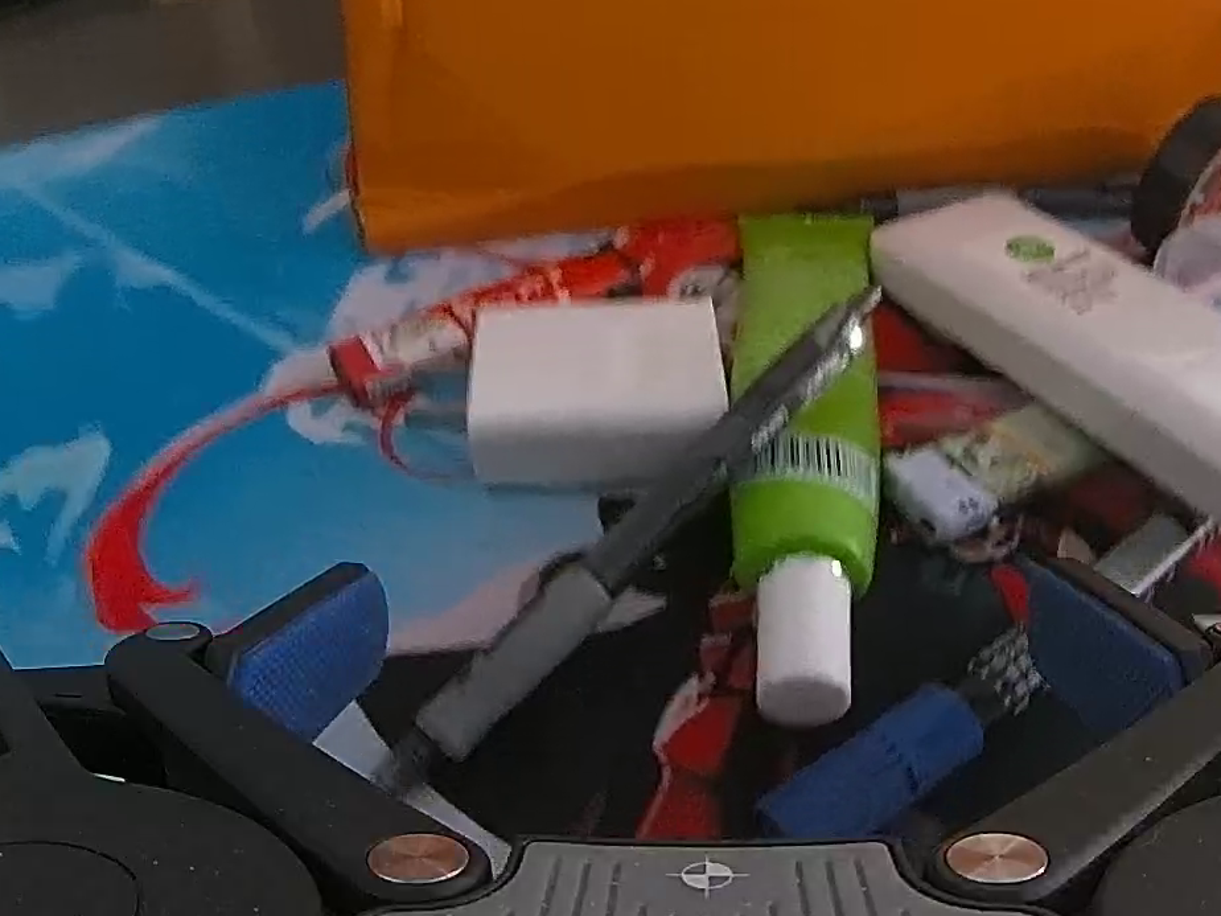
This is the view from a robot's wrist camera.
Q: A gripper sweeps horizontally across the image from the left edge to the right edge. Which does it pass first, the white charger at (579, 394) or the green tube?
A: the white charger
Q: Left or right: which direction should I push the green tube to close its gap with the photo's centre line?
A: left
